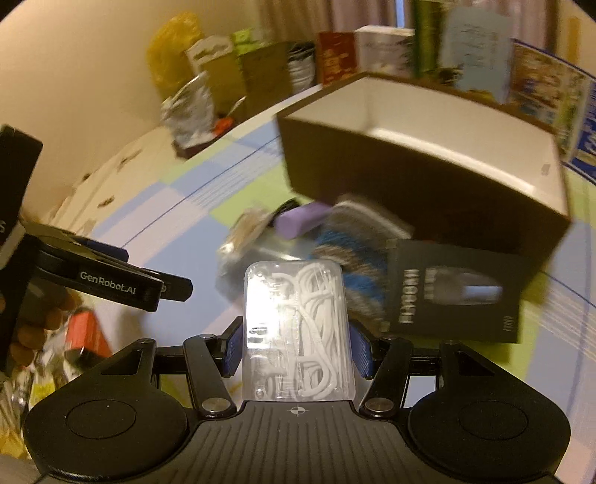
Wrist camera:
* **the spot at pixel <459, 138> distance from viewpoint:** 382 mm
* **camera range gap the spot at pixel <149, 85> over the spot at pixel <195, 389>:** 1227 mm
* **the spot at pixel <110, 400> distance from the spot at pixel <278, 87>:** 1584 mm
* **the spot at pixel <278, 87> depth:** 1309 mm
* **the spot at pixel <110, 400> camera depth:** 49 mm
